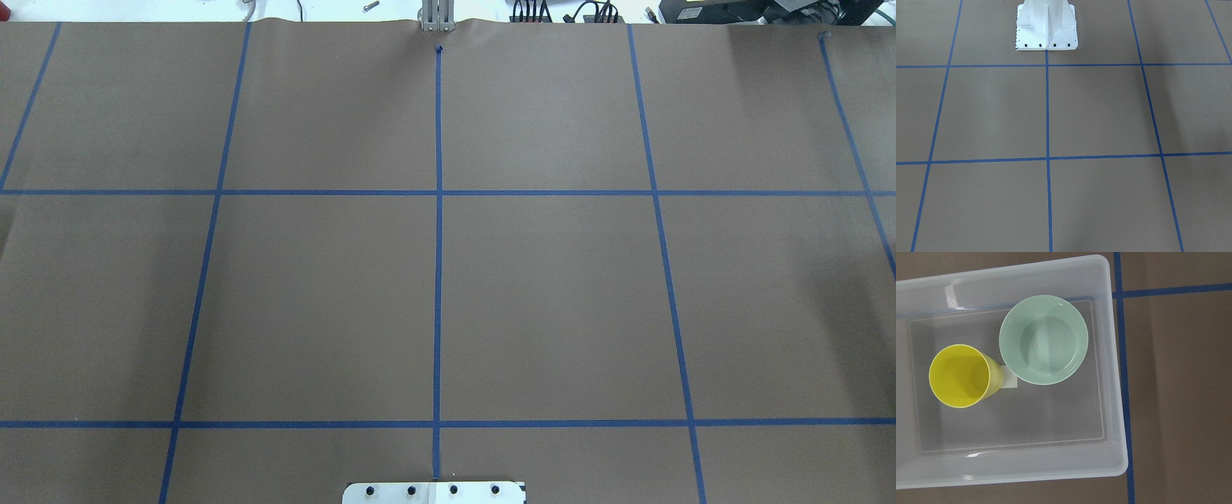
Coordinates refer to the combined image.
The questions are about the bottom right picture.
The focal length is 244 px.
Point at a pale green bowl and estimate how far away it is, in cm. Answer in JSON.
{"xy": [1044, 339], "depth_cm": 36.6}
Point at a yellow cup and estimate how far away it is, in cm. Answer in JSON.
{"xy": [961, 376], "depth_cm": 35.1}
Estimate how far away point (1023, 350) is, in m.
0.370
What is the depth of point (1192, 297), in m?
0.355
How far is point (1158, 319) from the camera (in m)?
0.358
